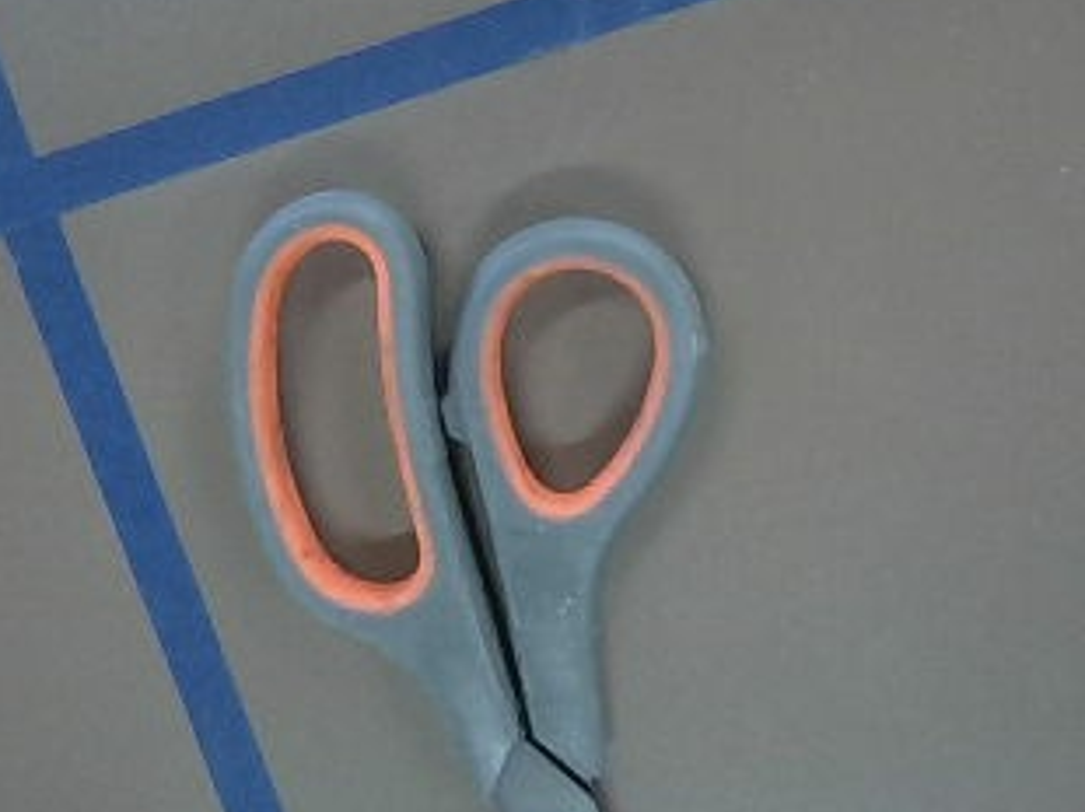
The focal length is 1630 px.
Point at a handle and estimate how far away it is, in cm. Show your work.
Location: (425, 621)
Endpoints: (258, 522), (450, 484)
Span in pixels = sqrt((450 - 258)^2 + (522 - 484)^2) = 196 px
Physical span: about 3.4 cm
Distance from the camera = focal length * physical span / span in pixels = 1630 * 3.4 / 196 = 28.3 cm
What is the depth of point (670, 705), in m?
0.279
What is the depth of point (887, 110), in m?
0.261
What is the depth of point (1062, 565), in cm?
27.1
